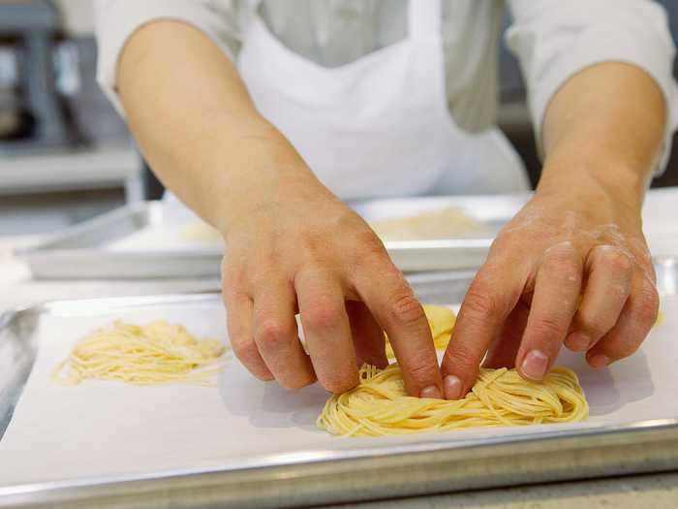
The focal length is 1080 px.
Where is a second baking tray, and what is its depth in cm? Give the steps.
Position in the image: (186, 257)
Edges: (15, 253), (523, 203)
Apparent span = √((523 − 15)² + (253 − 203)²) = 510 px
Real span ≈ 58.0 cm
Distance from the camera = focal length × real span ÷ apparent span = 1080 × 58.0 ÷ 510 = 122.8 cm
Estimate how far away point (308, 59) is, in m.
1.453
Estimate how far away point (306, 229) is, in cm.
78.1
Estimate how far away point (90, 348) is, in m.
0.951
